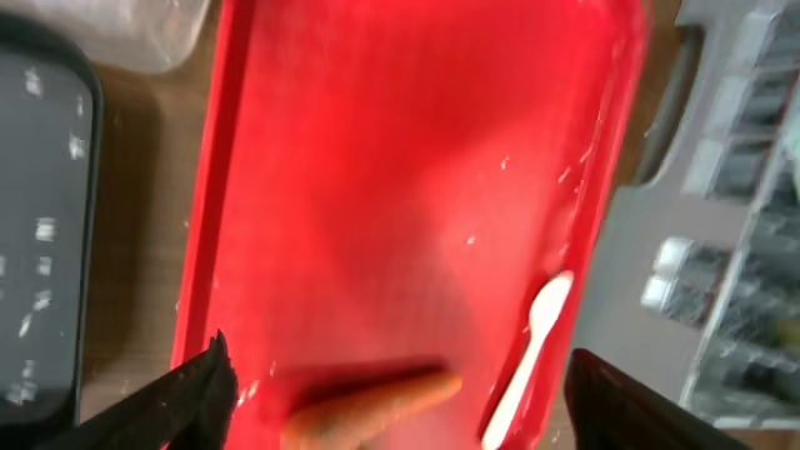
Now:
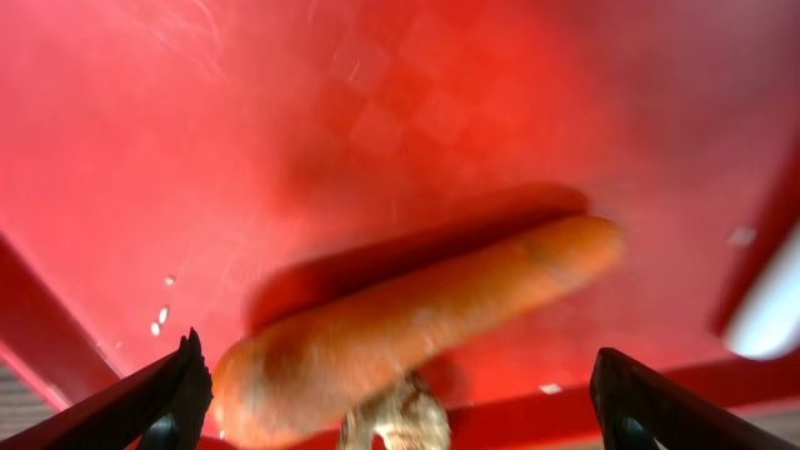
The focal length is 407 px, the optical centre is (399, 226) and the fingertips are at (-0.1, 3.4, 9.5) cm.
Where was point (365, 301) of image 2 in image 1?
[356, 402]
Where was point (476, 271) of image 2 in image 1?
[401, 391]
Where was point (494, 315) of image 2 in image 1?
[406, 413]
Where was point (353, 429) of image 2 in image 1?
out of view
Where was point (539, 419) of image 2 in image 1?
out of view
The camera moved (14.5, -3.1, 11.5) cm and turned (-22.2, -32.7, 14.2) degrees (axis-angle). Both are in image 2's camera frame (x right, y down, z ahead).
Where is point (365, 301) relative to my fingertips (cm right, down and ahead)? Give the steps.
In image 1: (356, 402)
Lens distortion: small
Without the rotation = (356, 402) rotated by (22.2, 32.7, -14.2) degrees = (626, 218)
Shift in x = 626 - 365 = 261 px
Pixels from centre = 626 - 399 = 227 px
Depth = (focal length * move right - pixels from centre * move ahead) / shift = (407 * 14.5 - 227 * 11.5) / 261 = (5901.5 - 2610.5) / 261 = 3291 / 261 = 12.6 cm
Right of the camera = (x - centre x) * depth / focal length = (365 - 399) * 12.6 / 407 = -1.1 cm
Down from the camera = (y - centre y) * depth / focal length = (301 - 226) * 12.6 / 407 = 2.3 cm
From the fingertips = (right, down, depth) - fingertips = (-1.1, 2.3, 12.6) - (-0.1, 3.4, 9.5) = (-1.0, -1.1, 3.1) cm
Between the fingers? no
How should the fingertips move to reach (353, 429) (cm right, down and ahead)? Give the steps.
In image 1: out of view, so can't triangulate
Depth ~ 12.7 cm
Right of the camera = (x - centre x) * depth / focal length = (353 - 399) * 12.7 / 407 = -1.4 cm
Down from the camera = (y - centre y) * depth / focal length = (429 - 226) * 12.7 / 407 = 6.3 cm
From the fingertips = (right, down, depth) - fingertips = (-1.4, 6.3, 12.7) - (-0.1, 3.4, 9.5) = (-1.3, 2.9, 3.2) cm
Between the fingers? no
